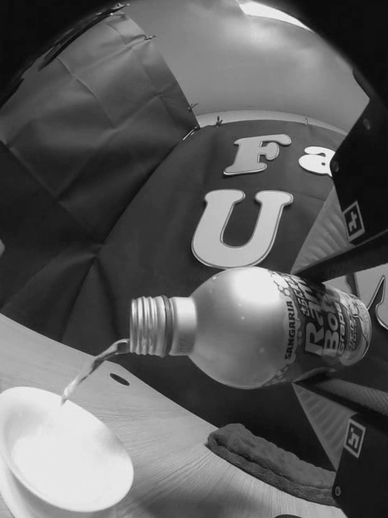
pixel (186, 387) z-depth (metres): 0.496
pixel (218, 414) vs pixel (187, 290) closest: pixel (218, 414)
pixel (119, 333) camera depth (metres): 0.684
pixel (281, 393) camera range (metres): 0.393
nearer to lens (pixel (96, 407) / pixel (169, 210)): pixel (96, 407)
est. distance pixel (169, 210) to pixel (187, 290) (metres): 0.365
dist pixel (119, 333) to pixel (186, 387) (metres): 0.332
